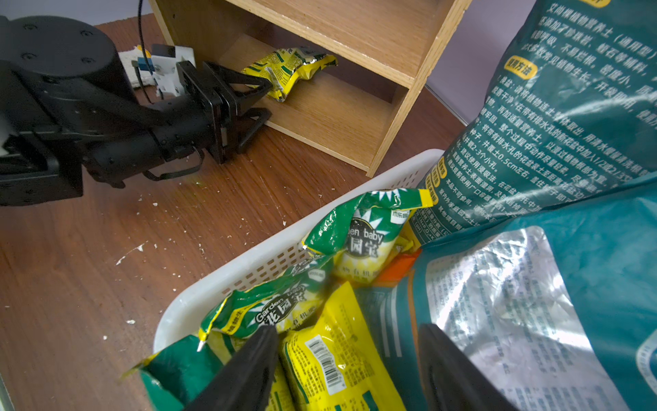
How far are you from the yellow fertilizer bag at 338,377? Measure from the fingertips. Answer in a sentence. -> The yellow fertilizer bag at 338,377 is 9.1cm away.
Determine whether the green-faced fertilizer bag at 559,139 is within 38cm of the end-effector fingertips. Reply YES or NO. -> YES
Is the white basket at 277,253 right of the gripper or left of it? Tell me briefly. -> Left!
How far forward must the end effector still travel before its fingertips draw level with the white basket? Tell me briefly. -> About 11.1cm, forward only.
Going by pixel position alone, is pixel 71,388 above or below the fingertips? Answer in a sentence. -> Pixel 71,388 appears below the fingertips in the shot.
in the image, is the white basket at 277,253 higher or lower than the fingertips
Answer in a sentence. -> In the image, the white basket at 277,253 appears higher than the fingertips.
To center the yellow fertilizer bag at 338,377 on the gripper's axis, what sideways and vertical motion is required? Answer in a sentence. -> Shift 0.4cm to the right and 8.5cm down.
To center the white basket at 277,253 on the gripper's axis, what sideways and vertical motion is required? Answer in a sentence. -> Shift 5.3cm to the left and 4.6cm down.
